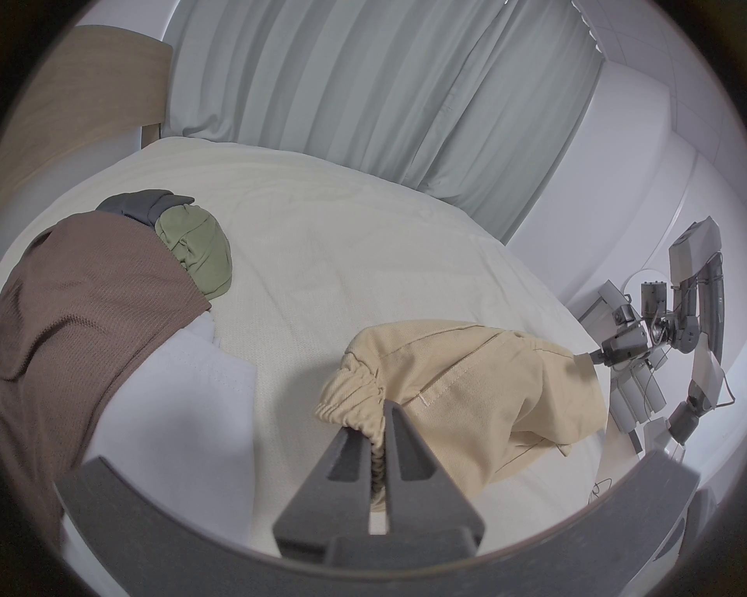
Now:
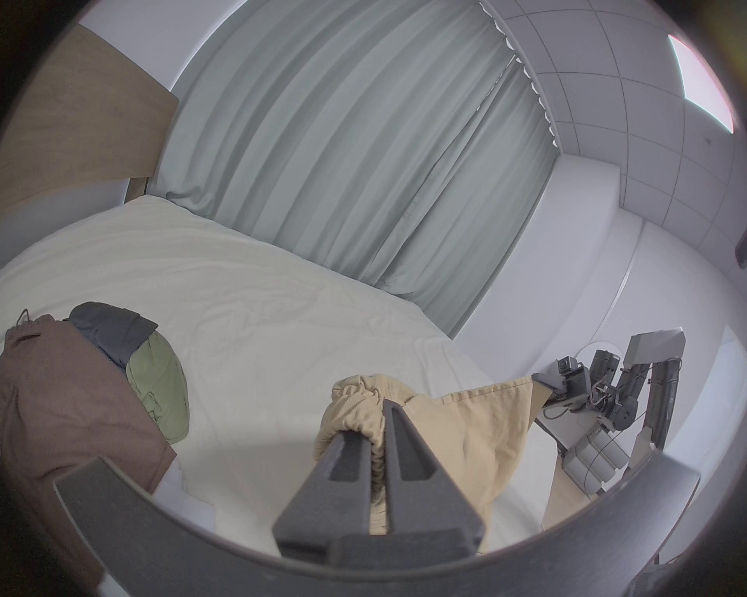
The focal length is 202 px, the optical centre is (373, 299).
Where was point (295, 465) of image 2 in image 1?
[364, 316]
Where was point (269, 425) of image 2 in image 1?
[329, 276]
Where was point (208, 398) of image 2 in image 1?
[255, 255]
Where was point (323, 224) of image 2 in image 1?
[354, 125]
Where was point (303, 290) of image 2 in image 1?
[345, 183]
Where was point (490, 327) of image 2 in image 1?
[541, 239]
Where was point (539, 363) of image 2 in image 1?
[590, 282]
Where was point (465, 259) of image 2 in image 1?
[513, 160]
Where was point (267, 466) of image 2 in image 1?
[330, 317]
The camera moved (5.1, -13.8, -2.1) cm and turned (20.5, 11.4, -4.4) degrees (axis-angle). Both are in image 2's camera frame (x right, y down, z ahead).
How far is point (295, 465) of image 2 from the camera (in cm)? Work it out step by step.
Match in image 1: (364, 316)
Lens distortion: too large to triangulate
Depth by eye: about 22.4 cm
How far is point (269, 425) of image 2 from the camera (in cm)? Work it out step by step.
Match in image 1: (329, 276)
Lens distortion: too large to triangulate
Depth by eye: about 25.6 cm
